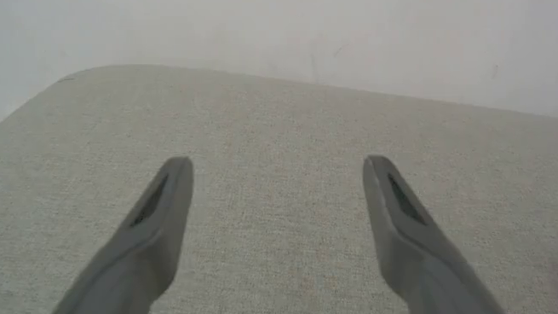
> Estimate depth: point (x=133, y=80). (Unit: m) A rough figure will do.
0.45 m
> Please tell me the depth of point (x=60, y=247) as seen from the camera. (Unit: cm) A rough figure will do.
26 cm
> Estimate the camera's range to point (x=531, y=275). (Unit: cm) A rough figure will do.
25 cm
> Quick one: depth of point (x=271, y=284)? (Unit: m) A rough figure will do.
0.24 m
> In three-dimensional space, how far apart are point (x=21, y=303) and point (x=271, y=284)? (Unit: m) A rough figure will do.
0.13 m
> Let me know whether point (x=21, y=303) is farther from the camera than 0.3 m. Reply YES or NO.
NO
